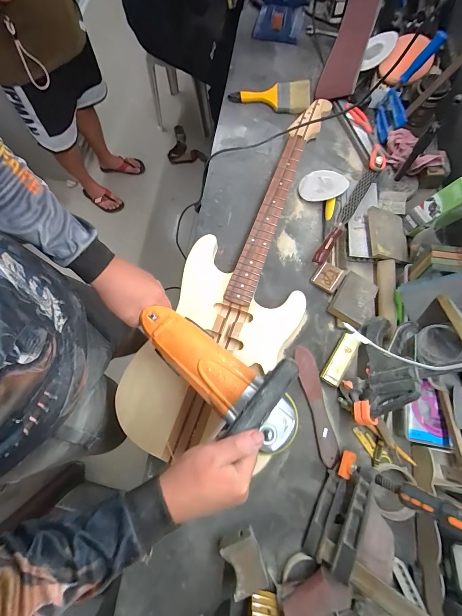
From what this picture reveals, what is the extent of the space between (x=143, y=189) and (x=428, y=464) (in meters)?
1.79

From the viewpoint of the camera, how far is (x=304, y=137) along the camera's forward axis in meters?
0.74

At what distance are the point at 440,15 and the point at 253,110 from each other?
0.51 m

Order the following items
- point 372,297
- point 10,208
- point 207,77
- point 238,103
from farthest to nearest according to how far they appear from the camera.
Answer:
point 207,77
point 238,103
point 372,297
point 10,208

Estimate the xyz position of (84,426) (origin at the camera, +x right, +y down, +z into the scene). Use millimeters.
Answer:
(-271, 221, 530)

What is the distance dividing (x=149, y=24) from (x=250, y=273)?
131.5cm

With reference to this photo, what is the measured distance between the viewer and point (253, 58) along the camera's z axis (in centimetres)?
88.6

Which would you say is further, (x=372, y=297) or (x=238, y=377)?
(x=372, y=297)

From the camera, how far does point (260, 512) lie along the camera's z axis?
20.38 inches

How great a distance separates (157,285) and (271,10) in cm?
99.8

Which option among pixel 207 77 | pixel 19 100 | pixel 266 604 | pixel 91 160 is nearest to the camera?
pixel 266 604

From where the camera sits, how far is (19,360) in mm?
289

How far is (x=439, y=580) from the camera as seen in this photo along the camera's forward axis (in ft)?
1.45

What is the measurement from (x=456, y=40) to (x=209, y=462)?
1.13 meters

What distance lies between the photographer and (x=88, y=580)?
282 millimetres

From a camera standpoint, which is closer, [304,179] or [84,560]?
[84,560]

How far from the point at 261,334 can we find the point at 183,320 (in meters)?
0.18

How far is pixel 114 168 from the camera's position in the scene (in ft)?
5.43

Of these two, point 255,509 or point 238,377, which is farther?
point 255,509

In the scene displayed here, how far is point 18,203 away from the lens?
0.37 meters

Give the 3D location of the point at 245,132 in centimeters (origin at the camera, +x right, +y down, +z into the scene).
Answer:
(3.9, -48.6, 78.9)

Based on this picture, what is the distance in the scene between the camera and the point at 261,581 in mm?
455

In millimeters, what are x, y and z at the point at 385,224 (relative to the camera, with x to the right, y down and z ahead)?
(349, -188, 646)
